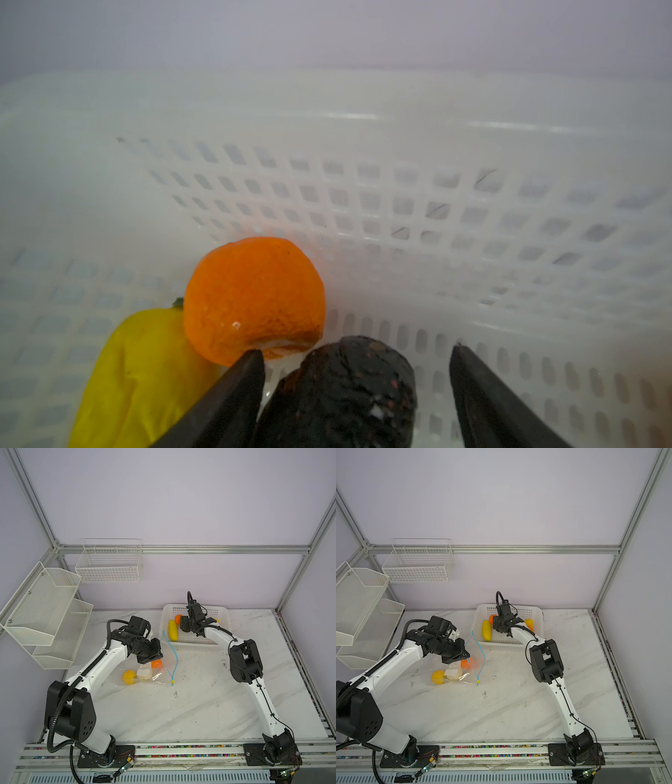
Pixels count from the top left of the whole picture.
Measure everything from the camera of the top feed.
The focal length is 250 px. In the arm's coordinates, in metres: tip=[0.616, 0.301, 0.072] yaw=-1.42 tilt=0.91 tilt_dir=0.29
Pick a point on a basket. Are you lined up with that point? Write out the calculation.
Basket: pixel (387, 194)
Going straight down, the gripper lands at: (351, 360)
Gap right in the picture ≈ 0.019 m
Gap up in the picture ≈ 0.044 m
Picture right, in the arm's axes = (cos(yaw), sin(yaw)) = (cos(-1.42), sin(-1.42)) = (0.150, -0.989)
Picture up, in the arm's axes = (-sin(yaw), cos(yaw)) = (0.989, 0.150)
Move = gap right × picture right + gap up × picture up = 0.019 × (0.150, -0.989) + 0.044 × (0.989, 0.150) = (0.046, -0.012) m
Target = tip + move = (0.616, 0.301) + (0.046, -0.012) = (0.662, 0.289) m
Distance to move = √(0.046² + (-0.012)²) = 0.048 m
Lined up (within 0.02 m)? 0.048 ≥ 0.02, so no
